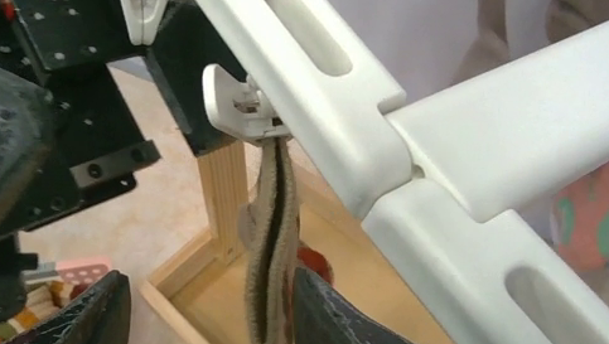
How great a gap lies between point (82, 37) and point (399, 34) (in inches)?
16.69

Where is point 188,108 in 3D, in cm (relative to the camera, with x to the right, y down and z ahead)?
(-4.4, -2.4, 20.4)

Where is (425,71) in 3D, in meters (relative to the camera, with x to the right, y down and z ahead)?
(0.122, -0.103, 0.593)

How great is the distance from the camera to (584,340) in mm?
108

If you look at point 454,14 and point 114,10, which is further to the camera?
point 454,14

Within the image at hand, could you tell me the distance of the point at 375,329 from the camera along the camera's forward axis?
4.01 inches

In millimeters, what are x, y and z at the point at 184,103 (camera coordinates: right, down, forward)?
(-46, -26, 204)

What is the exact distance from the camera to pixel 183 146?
2.455ft

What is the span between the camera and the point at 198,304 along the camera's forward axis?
23.65 inches

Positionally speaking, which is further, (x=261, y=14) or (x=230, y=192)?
(x=230, y=192)

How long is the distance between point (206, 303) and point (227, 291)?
1.08 inches

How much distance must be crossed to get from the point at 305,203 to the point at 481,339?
56.1 centimetres

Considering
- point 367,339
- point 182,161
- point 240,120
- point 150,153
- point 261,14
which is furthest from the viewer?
point 182,161

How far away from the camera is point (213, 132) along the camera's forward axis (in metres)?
0.20

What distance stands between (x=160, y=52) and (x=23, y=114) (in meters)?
0.11

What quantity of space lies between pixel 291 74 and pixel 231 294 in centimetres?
50.9

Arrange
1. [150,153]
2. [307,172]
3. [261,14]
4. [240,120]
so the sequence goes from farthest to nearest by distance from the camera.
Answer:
[307,172] → [150,153] → [240,120] → [261,14]

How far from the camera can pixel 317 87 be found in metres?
0.13

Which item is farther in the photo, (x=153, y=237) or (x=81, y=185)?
(x=153, y=237)

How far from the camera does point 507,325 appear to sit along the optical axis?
106 mm

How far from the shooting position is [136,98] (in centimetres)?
80.9

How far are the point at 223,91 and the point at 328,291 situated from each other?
78 millimetres

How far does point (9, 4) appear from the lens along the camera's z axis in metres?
0.19
